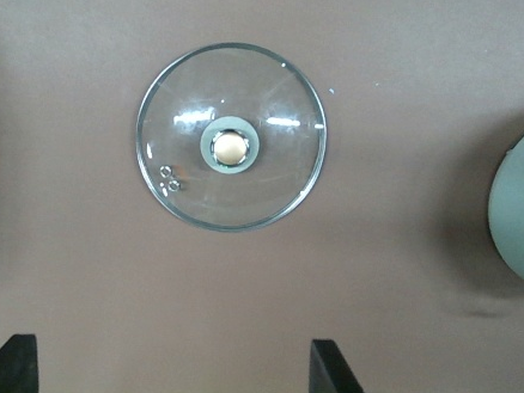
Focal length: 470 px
Operator: distance from camera to the lid at column 232, row 124? (in cm)
Robot: 55.8
Operator: How broad is the lid at column 232, row 124? (in cm)
Robot: 24.1
